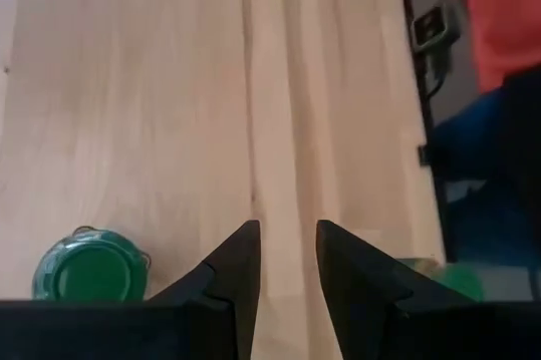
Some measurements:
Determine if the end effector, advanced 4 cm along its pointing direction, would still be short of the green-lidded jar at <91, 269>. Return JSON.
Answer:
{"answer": false}
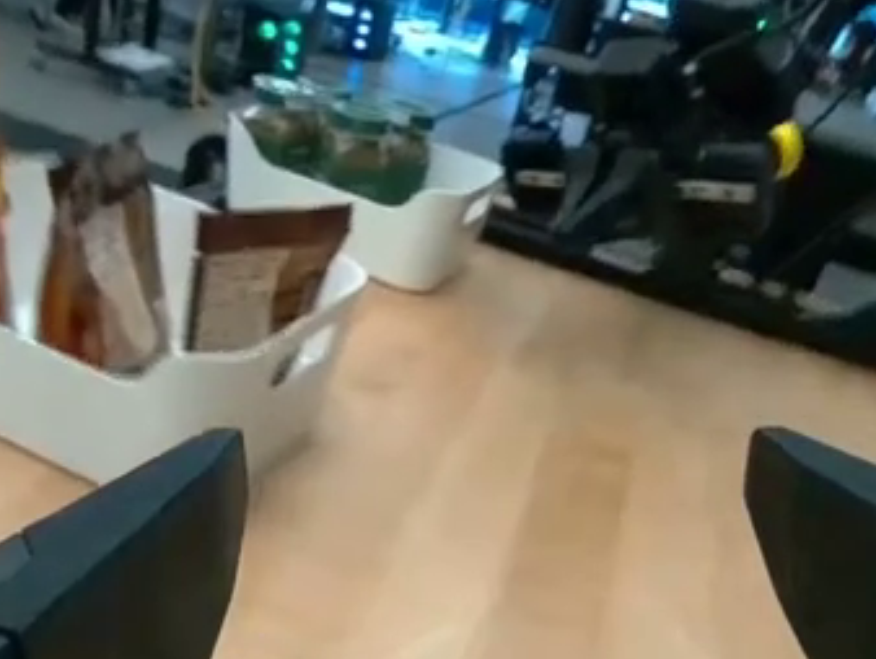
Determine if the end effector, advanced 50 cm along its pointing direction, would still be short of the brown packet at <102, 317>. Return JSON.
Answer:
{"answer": false}
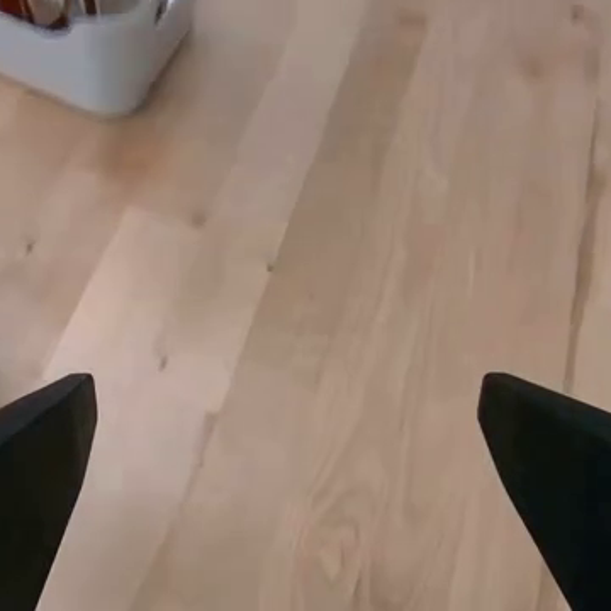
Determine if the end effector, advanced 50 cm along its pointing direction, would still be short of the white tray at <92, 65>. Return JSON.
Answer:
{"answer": false}
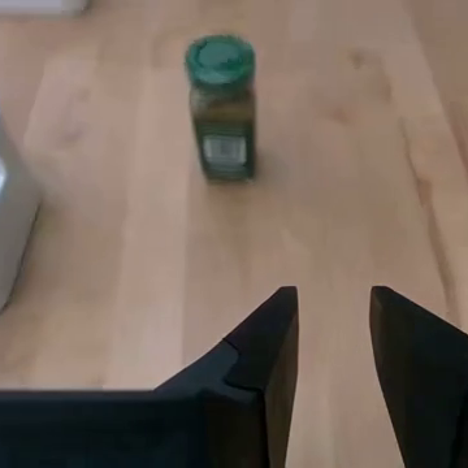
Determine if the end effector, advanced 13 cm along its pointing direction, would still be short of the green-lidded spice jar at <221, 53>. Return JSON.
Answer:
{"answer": true}
